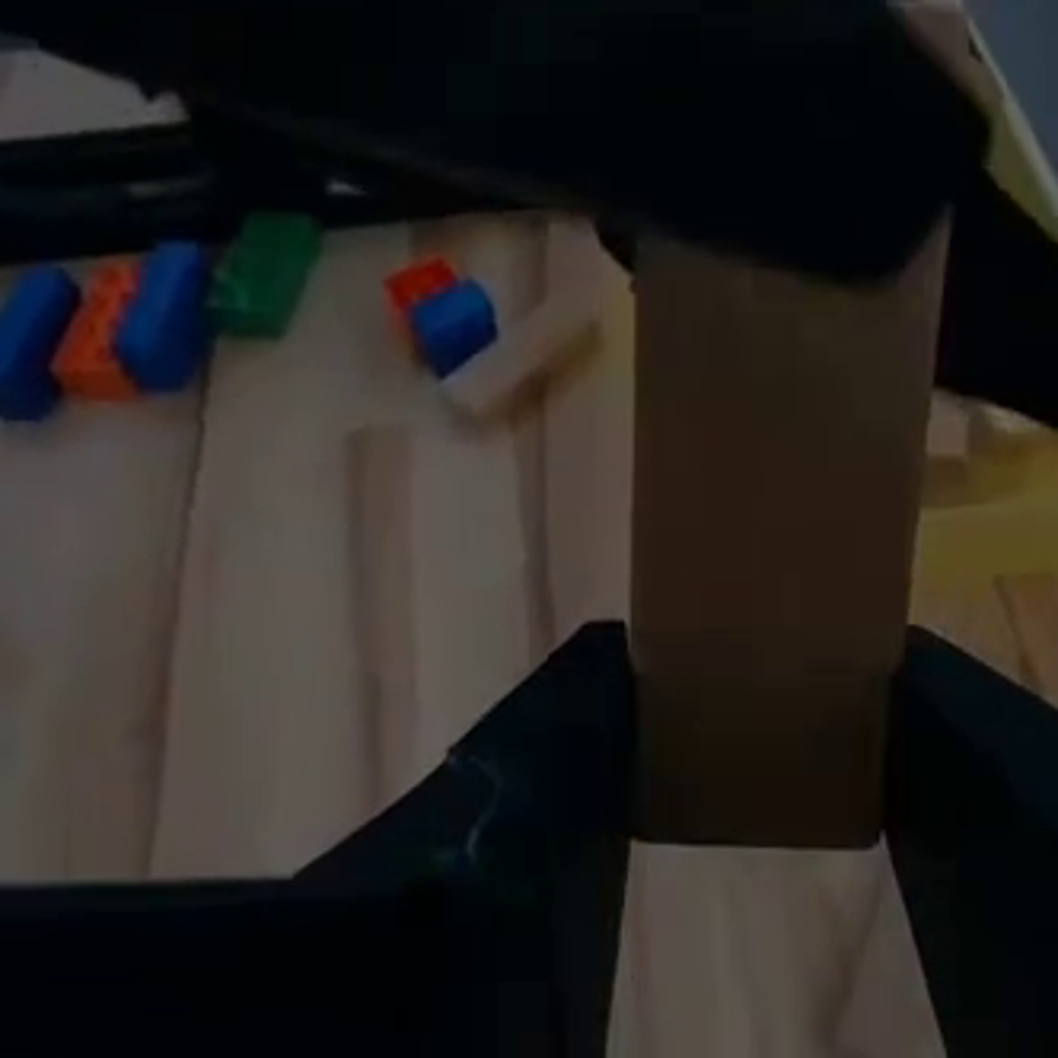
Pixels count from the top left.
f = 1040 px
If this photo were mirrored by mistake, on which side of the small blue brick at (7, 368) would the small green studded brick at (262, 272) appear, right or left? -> left
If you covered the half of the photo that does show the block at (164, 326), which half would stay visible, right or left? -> right
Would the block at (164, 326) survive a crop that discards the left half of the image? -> no
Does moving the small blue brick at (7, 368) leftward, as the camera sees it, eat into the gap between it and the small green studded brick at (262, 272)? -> no
